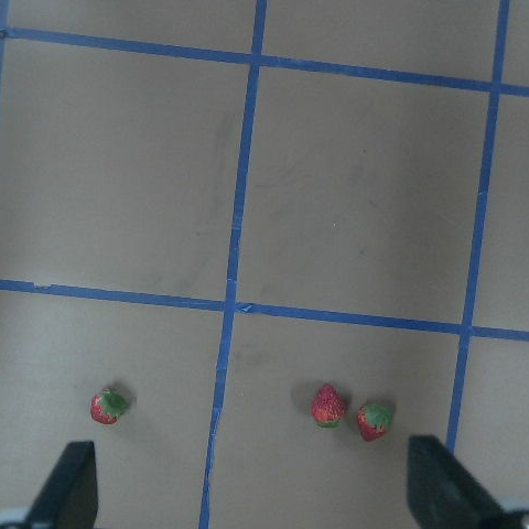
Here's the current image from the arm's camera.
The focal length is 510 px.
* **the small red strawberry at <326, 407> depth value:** 48.2 centimeters.
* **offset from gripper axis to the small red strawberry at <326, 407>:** 9.5 centimeters right and 10.8 centimeters down.
